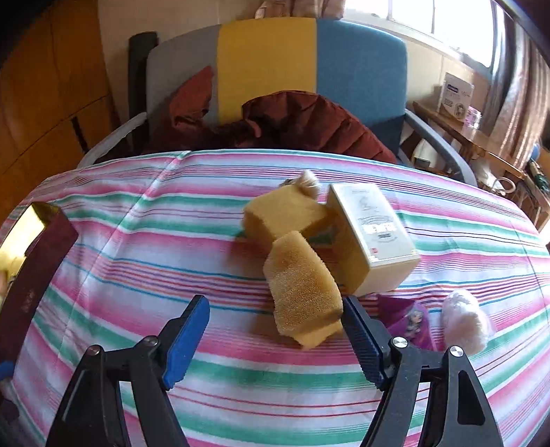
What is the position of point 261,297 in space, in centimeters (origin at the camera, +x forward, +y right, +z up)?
(16.7, -1.1, -6.0)

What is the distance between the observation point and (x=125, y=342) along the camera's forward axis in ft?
0.418

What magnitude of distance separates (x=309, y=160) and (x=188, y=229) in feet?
0.678

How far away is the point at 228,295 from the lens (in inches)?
6.62

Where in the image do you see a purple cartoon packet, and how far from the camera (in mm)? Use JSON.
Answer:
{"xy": [412, 321], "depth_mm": 116}

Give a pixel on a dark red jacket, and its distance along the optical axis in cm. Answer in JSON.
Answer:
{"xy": [304, 125], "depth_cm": 44.9}

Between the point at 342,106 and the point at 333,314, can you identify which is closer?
the point at 333,314

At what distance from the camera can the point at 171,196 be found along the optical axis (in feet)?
0.860

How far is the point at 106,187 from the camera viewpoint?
291 millimetres

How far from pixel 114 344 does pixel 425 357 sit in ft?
0.707

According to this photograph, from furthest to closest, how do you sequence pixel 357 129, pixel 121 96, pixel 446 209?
pixel 121 96 > pixel 357 129 > pixel 446 209

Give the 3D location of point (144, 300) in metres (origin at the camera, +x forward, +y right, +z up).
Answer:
(0.159, -0.118, -0.067)

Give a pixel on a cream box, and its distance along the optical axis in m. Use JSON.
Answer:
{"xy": [374, 233], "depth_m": 0.154}

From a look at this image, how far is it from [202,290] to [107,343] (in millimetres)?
109

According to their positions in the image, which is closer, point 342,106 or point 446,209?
point 446,209

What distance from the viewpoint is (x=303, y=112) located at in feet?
1.429

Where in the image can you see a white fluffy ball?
(464, 321)

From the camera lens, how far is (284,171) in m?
0.296

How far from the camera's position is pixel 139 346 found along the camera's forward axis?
2.47 inches

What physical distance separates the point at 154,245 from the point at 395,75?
94.1cm

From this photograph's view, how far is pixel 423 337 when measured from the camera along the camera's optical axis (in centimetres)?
10.8
